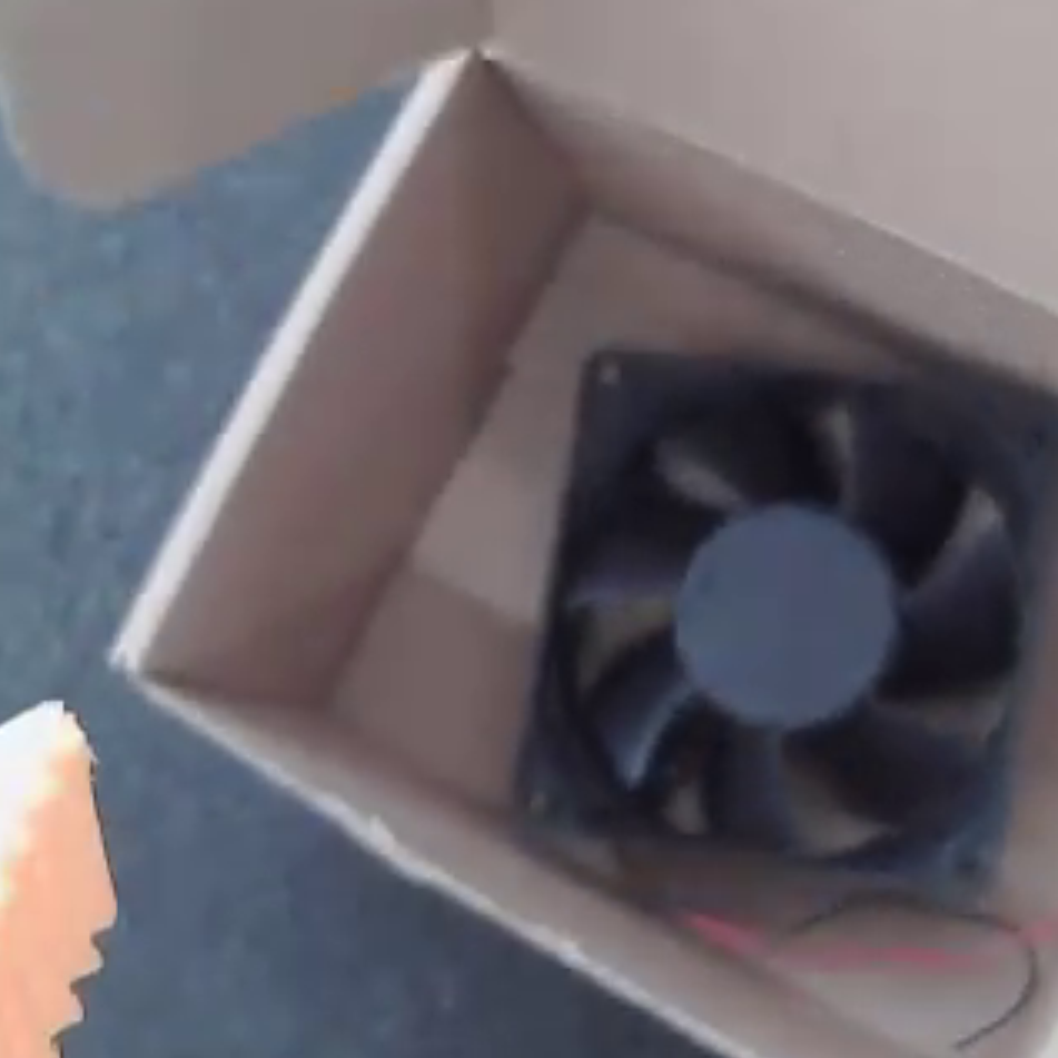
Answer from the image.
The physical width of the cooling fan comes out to 9 centimetres.
